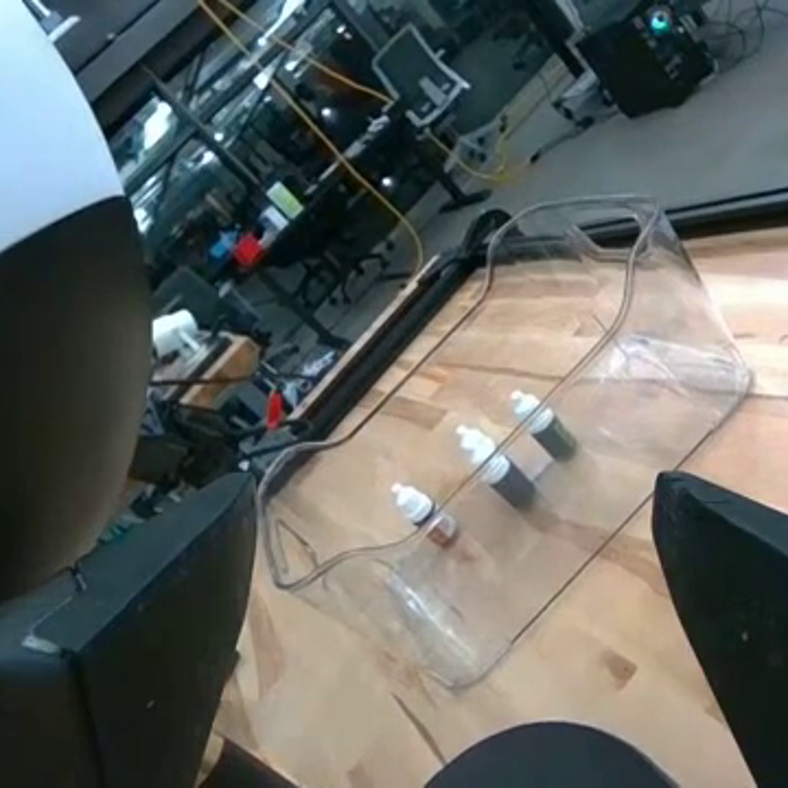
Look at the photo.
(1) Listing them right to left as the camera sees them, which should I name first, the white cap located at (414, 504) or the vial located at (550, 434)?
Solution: The vial.
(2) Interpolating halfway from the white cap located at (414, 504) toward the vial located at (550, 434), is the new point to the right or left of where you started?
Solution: Right.
